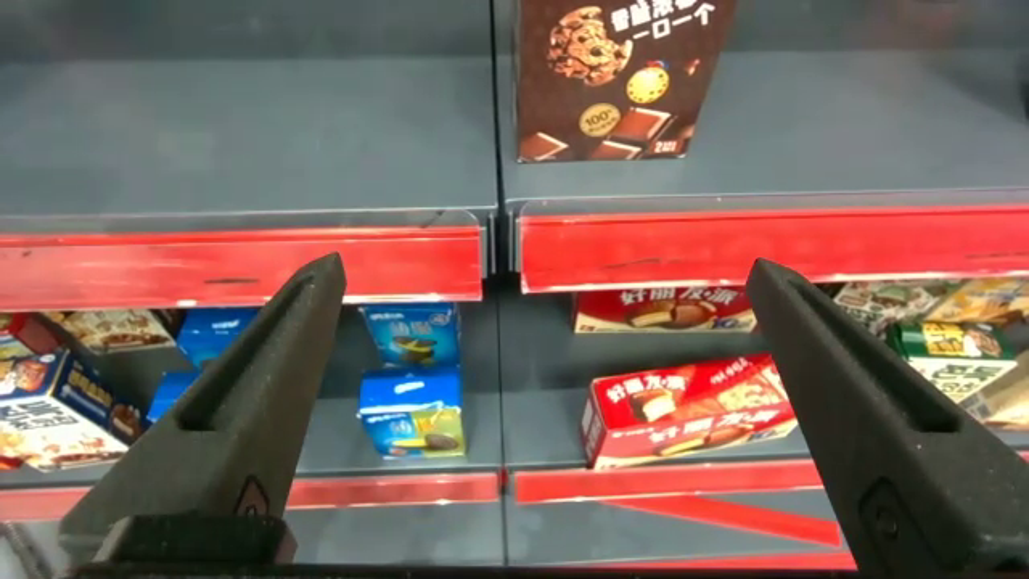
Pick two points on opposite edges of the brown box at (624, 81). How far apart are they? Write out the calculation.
Real span ≈ 8.8 cm
Edge pixels: (518, 81), (709, 81)
Apparent span = 709 − 518 = 191 px
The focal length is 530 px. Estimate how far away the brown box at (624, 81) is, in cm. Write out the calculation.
Distance = focal length × real span ÷ apparent span = 530 × 8.8 ÷ 191 = 24.4 cm
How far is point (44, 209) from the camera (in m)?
0.256
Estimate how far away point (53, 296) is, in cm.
26.2
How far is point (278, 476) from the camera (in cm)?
8.8
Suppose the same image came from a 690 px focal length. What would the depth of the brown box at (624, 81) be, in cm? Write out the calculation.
Distance = focal length × real span ÷ apparent span = 690 × 8.8 ÷ 191 = 31.8 cm
